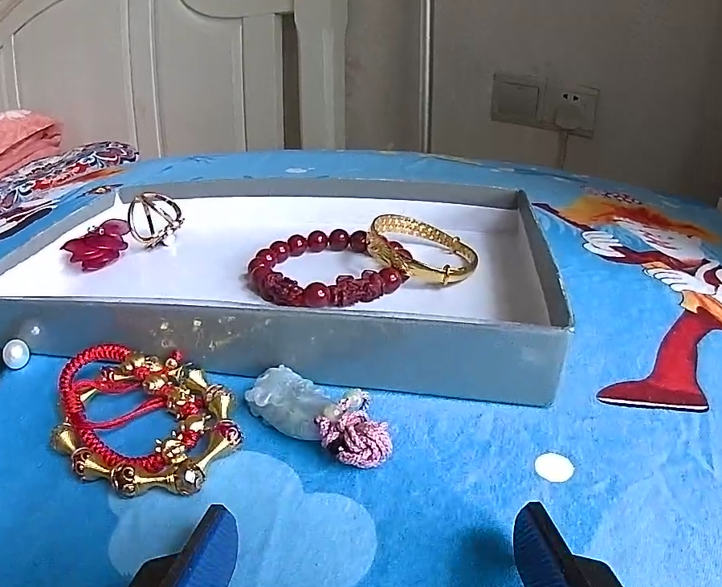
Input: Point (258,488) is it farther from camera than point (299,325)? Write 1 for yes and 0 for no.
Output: 0
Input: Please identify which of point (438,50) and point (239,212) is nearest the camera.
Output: Point (239,212)
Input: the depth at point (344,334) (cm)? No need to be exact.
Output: 16 centimeters
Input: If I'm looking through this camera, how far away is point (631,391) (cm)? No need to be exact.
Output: 17 centimeters
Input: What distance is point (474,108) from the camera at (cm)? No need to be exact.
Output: 81 centimeters
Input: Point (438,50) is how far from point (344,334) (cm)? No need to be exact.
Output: 78 centimeters
